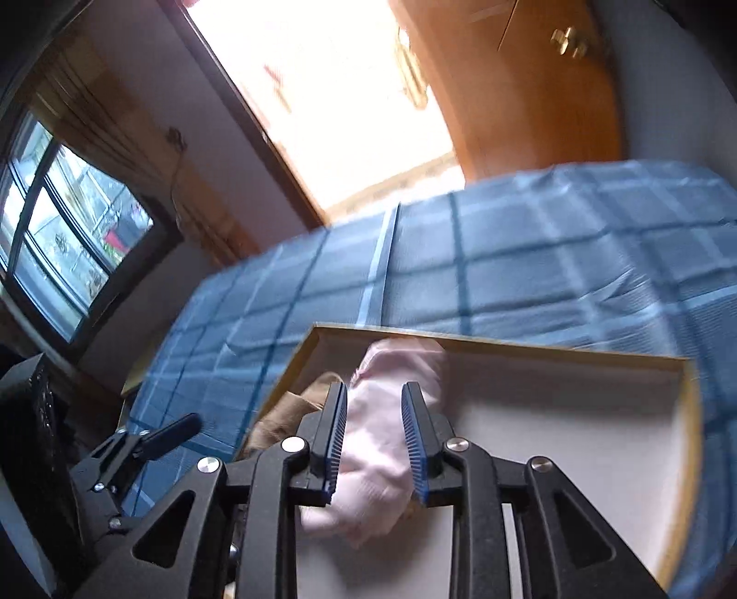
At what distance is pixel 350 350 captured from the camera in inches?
10.62

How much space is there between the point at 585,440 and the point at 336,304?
28.6 centimetres

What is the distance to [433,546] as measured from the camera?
0.427 feet

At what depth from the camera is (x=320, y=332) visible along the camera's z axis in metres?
0.29

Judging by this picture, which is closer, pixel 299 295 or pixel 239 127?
pixel 299 295

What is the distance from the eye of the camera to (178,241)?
3.425 ft

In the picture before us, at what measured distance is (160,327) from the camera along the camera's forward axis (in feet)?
4.29

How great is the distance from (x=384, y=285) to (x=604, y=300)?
228 mm

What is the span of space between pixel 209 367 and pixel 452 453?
40.3cm

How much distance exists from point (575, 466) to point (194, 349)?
0.55 meters

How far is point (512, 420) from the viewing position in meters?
0.16

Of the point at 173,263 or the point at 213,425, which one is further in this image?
the point at 173,263

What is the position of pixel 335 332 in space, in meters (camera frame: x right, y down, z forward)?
(-0.035, 0.016, 0.279)

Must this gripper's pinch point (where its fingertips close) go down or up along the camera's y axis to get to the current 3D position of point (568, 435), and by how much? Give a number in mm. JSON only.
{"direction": "down", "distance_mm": 40}

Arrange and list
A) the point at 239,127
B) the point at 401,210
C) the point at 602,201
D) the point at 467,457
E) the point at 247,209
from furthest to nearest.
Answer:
the point at 247,209 → the point at 239,127 → the point at 401,210 → the point at 602,201 → the point at 467,457

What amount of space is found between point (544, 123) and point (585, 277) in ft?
2.23

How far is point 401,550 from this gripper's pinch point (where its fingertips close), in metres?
0.12

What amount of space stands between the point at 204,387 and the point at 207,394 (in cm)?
1.9

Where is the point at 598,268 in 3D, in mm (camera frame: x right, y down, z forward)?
(213, -45, 200)

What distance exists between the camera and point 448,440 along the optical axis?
0.263ft

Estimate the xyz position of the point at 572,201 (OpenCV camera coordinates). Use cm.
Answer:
(25.2, -14.4, 26.7)

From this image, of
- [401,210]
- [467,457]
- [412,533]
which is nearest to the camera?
[467,457]

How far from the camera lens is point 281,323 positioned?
0.36 metres

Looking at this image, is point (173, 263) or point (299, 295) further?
point (173, 263)

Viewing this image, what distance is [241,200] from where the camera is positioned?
1.01 metres

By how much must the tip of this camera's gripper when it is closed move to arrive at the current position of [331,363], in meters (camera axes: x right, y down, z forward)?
(-0.039, 0.009, 0.140)

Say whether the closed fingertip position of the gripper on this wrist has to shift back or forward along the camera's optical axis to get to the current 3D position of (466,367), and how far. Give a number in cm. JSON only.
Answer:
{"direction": "forward", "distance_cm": 7.4}
